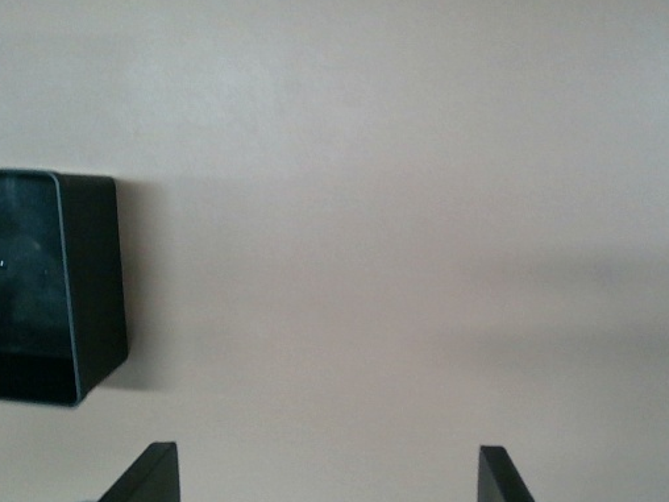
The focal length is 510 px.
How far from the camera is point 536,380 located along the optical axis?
53.1 cm

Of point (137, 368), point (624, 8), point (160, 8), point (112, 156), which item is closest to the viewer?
point (624, 8)

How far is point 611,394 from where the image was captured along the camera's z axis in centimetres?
51.8

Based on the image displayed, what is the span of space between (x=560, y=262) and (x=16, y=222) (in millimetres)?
610

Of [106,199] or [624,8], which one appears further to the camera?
[106,199]

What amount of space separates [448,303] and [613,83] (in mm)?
266

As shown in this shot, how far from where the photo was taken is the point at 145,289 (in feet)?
1.983

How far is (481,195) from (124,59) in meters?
0.402

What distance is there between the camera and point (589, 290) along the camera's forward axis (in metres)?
0.505

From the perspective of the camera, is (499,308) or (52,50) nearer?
(499,308)

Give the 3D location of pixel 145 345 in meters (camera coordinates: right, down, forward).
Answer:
(-0.224, 0.114, 0.617)

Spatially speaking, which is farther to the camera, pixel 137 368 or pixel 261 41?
pixel 137 368

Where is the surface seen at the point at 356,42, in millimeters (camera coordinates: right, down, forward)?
(22, -205, 511)

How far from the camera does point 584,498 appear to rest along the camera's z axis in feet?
1.777

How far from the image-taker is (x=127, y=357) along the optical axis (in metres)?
0.624

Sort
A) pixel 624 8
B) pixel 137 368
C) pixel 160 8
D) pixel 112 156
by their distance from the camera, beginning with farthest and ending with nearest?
pixel 137 368, pixel 112 156, pixel 160 8, pixel 624 8

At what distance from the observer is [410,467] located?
22.70 inches

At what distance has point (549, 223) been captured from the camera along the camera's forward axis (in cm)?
50.3

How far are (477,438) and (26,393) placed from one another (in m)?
0.497

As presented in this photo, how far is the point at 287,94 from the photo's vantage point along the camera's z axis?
0.533 m

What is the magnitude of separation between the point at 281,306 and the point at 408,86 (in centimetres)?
27.0

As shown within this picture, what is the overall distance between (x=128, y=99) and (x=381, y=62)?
10.83 inches

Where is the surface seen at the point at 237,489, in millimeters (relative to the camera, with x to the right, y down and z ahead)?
(-120, 296, 627)
